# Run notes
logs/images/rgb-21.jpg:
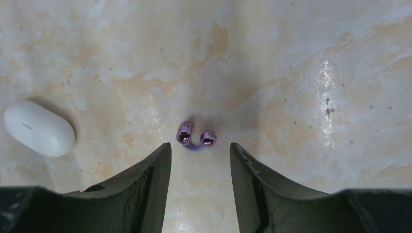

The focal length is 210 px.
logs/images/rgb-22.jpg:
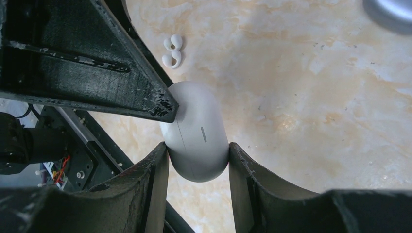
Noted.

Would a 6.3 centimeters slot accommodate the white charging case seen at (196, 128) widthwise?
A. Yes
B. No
A.
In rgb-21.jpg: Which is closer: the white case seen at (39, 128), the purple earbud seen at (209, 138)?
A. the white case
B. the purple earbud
B.
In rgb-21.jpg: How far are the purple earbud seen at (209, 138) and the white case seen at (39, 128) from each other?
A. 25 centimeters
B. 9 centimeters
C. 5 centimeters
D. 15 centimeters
D.
